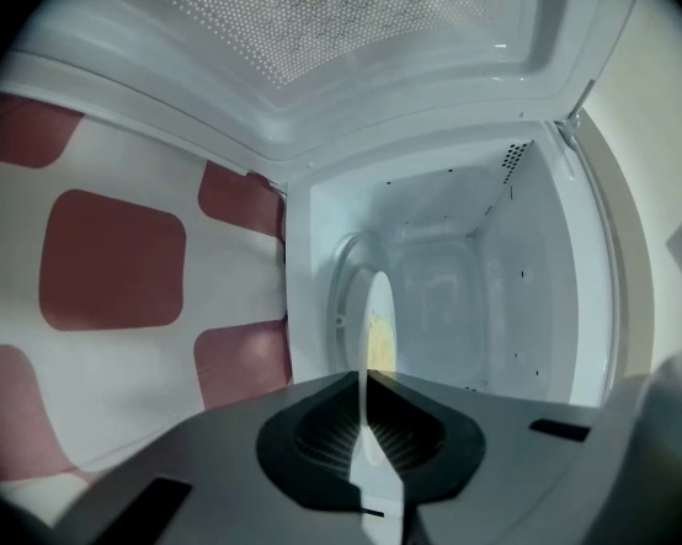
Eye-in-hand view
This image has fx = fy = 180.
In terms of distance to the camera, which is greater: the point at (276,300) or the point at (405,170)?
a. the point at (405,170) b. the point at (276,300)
b.
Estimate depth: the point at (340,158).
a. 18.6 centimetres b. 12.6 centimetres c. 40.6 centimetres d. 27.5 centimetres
b.
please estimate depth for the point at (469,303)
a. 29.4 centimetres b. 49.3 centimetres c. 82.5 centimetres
a.
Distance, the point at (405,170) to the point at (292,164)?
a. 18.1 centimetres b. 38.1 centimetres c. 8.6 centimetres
c.
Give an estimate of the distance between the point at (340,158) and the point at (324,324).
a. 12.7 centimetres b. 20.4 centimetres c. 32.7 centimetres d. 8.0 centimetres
a.
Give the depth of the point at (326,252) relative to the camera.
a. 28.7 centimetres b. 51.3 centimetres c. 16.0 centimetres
c.
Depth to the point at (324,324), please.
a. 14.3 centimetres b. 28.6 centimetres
a.
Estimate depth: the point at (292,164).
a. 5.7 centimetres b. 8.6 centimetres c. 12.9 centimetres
c.
